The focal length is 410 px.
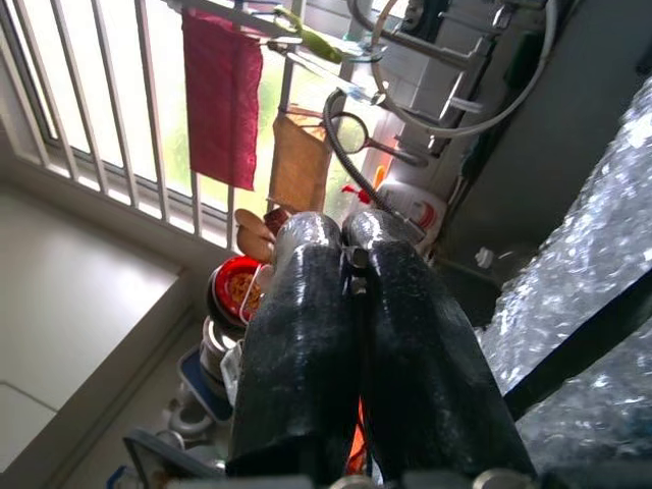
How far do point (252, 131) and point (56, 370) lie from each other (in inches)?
27.85

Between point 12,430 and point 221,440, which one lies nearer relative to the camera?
point 12,430

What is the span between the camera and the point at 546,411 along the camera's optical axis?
0.111m

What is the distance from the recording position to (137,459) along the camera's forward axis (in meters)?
0.662

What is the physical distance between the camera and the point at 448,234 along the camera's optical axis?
26.64 inches

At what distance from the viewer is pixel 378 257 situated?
0.232 feet

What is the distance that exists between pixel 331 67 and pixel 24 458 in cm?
99.4

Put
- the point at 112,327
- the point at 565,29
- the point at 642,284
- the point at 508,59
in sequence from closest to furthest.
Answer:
the point at 642,284 < the point at 565,29 < the point at 508,59 < the point at 112,327

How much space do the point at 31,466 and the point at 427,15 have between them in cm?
115.2

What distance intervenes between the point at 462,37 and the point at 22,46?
107.3 cm

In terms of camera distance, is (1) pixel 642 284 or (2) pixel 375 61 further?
(2) pixel 375 61

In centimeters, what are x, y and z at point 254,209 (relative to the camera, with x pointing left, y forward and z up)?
(16.8, 95.2, 6.6)

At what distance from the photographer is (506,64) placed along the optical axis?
52.3cm

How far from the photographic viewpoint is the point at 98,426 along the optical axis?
3.392ft

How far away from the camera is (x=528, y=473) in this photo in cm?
6.1

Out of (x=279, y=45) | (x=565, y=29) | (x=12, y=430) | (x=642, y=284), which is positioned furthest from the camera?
(x=12, y=430)

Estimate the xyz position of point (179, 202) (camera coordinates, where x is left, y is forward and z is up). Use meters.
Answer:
(0.397, 1.105, 0.096)

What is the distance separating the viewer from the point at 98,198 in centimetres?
113.8

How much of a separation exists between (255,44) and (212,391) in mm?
852

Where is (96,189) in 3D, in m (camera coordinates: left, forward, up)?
(0.637, 1.125, 0.132)

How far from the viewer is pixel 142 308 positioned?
105.0 cm

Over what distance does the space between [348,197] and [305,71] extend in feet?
0.799

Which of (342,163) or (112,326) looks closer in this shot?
(342,163)
